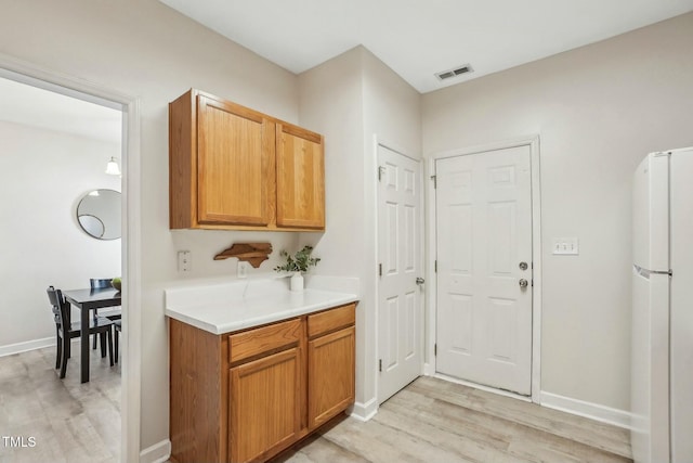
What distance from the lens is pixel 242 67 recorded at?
246 centimetres

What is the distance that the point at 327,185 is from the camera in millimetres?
2684

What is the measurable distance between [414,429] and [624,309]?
1.68 metres

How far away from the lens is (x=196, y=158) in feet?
6.16

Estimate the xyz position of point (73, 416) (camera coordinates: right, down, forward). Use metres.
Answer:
(-2.01, 1.36, 2.45)

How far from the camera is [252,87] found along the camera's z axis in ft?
8.31

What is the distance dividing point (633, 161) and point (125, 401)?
139 inches

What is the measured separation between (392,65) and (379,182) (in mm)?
1009

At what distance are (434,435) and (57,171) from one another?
527 cm

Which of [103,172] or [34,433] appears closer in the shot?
[34,433]

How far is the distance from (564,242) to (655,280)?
106cm

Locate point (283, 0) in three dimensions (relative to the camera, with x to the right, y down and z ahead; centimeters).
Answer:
(-39, -141, 203)

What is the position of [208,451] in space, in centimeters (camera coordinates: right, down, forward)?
(-70, 111, 169)

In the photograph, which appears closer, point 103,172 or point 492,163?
point 492,163

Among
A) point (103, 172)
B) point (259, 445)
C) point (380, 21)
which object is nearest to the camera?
point (259, 445)

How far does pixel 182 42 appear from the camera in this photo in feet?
6.97

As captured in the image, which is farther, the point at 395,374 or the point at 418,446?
the point at 395,374

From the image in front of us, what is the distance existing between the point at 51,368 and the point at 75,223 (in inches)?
75.5

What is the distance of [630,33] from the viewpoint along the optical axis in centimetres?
232

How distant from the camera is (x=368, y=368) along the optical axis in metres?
2.45

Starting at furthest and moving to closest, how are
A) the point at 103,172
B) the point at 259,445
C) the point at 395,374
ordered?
the point at 103,172 → the point at 395,374 → the point at 259,445

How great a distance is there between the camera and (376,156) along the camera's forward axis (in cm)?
256

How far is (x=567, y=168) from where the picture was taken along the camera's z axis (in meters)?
2.53
